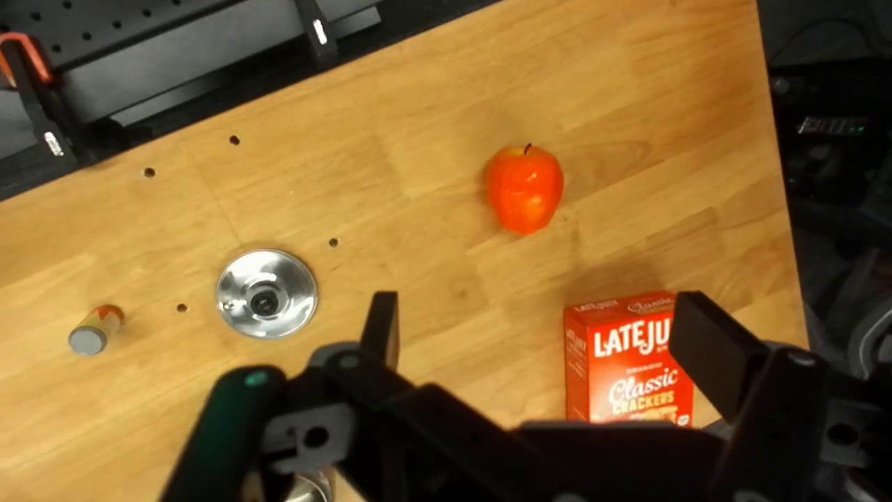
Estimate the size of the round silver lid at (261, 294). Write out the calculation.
Real size ~ 9.6 cm
Opposite edges: (216, 294), (317, 294)
Apparent size = 317 - 216 = 101 px
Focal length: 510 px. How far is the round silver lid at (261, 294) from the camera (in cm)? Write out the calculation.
Depth = focal length * real size / apparent size = 510 * 9.6 / 101 = 48.5 cm
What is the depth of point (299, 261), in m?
0.505
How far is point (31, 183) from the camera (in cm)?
45.5
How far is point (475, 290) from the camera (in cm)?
56.5
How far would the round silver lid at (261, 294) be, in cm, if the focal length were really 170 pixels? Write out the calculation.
Depth = focal length * real size / apparent size = 170 * 9.6 / 101 = 16.2 cm
